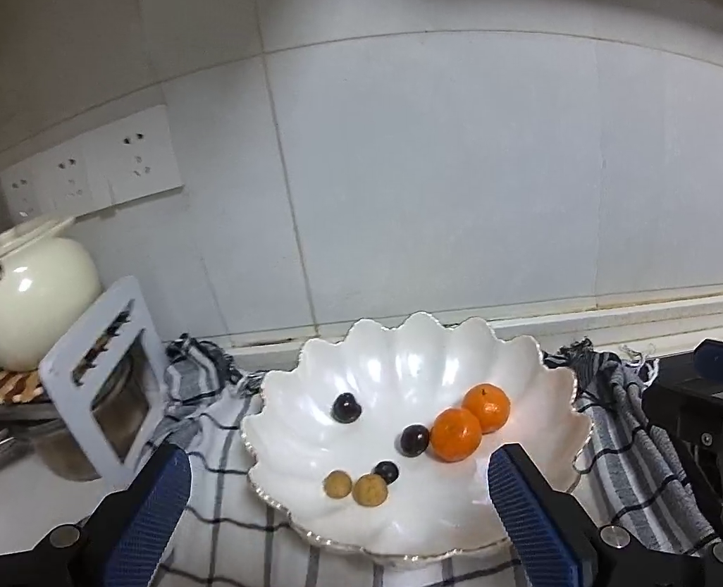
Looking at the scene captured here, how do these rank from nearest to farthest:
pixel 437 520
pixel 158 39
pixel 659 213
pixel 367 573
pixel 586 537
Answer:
pixel 586 537, pixel 367 573, pixel 437 520, pixel 158 39, pixel 659 213

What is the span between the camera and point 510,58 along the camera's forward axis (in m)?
0.358

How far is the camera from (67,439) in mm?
331

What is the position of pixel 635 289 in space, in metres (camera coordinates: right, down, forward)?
(0.344, -0.013, 0.467)

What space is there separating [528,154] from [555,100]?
0.218 ft

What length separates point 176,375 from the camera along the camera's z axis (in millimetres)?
445

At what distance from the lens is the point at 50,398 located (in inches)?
11.82

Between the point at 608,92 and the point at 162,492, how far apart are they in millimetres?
490

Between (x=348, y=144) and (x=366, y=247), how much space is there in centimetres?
10.9

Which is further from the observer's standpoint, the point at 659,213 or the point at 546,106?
the point at 659,213

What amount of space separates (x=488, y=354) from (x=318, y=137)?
0.273 metres

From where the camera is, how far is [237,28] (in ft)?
1.133

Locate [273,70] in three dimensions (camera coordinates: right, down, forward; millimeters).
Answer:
(-80, -213, 367)

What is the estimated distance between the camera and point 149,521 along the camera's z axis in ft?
0.263

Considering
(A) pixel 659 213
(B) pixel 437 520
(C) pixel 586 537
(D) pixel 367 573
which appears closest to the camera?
(C) pixel 586 537

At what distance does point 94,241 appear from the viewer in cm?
43.5

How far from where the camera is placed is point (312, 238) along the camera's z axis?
443mm

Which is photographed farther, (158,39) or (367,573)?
(158,39)

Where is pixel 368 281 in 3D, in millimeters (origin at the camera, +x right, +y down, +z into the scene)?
(7, -13, 466)

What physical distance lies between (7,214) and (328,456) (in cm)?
49.0

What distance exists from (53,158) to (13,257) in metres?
0.154

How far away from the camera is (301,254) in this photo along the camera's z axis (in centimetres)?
45.1
